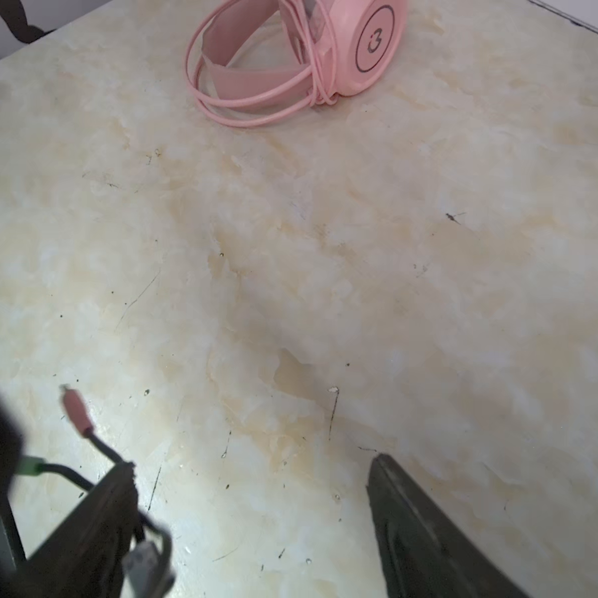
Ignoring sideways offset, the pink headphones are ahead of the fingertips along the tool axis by 29 cm.
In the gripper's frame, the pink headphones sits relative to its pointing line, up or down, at 14 cm up.
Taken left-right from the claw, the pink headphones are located 9 cm right.
